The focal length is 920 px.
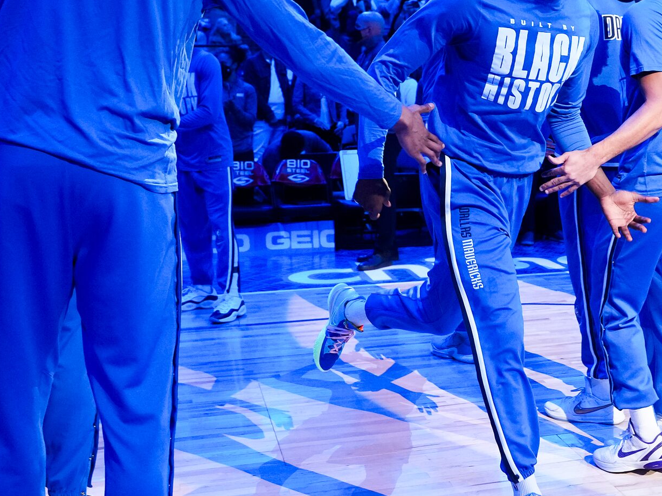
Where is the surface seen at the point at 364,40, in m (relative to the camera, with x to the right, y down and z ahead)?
(0.26, -1.58, 7.00)

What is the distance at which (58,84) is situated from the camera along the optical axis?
191 centimetres

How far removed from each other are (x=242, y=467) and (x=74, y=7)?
1.98 m

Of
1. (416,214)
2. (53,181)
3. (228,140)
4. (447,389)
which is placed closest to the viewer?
(53,181)

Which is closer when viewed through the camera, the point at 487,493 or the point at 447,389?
the point at 487,493

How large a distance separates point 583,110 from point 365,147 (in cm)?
136

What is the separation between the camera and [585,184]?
283 centimetres

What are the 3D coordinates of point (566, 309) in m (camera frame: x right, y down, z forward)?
(1.49, 0.39, 5.68)

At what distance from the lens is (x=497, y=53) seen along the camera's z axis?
267 cm

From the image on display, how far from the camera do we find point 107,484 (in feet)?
6.61

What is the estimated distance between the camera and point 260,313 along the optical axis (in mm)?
5818

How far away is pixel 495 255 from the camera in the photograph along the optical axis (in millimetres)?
2712

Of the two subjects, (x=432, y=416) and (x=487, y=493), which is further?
(x=432, y=416)

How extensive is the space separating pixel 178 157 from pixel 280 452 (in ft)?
8.64

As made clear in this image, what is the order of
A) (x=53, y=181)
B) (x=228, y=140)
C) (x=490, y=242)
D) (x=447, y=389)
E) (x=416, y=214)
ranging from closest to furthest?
(x=53, y=181) < (x=490, y=242) < (x=447, y=389) < (x=228, y=140) < (x=416, y=214)

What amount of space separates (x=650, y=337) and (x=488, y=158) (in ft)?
3.61

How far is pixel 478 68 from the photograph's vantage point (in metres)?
2.71

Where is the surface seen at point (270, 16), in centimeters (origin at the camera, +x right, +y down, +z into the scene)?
(-13, -50, 202)

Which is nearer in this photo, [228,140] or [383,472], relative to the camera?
[383,472]

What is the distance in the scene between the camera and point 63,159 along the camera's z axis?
1.91 meters

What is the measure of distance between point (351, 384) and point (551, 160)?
1.78 m

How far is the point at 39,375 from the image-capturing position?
6.64 feet

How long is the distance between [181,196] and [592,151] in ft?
10.5
